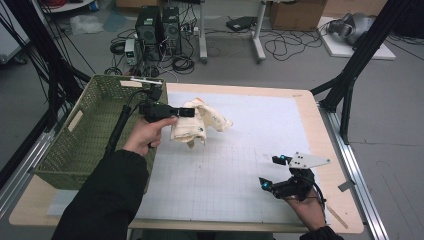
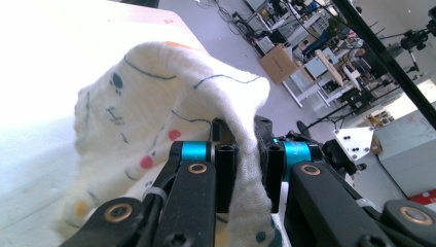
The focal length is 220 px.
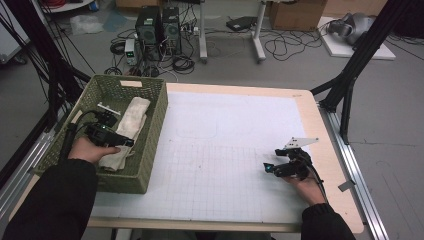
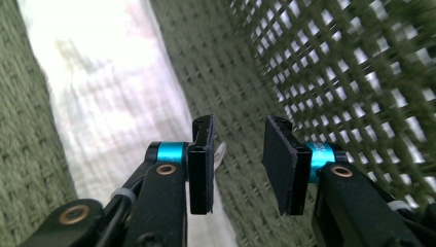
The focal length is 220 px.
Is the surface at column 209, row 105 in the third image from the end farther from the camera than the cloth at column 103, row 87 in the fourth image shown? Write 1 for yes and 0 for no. 0
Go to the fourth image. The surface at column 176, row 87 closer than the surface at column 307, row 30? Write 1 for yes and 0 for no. 0
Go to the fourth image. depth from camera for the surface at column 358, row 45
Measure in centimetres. 10.4 centimetres
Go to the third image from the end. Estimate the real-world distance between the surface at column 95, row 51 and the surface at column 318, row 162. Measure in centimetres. 34.9 centimetres
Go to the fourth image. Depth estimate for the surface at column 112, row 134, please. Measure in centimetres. 15.1 centimetres
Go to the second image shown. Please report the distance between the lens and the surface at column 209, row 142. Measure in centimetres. 8.8 centimetres
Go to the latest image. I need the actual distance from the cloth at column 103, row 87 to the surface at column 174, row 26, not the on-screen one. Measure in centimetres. 7.2 centimetres
